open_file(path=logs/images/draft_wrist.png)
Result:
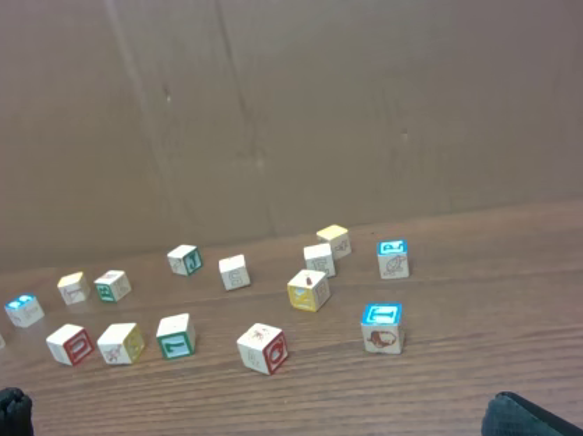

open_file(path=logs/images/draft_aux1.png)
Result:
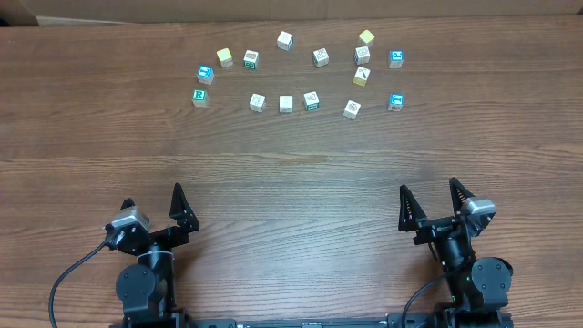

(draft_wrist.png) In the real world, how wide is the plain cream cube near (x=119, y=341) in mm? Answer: Roughly 45 millimetres.
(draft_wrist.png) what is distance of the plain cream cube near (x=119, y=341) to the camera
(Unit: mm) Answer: Roughly 444 millimetres.
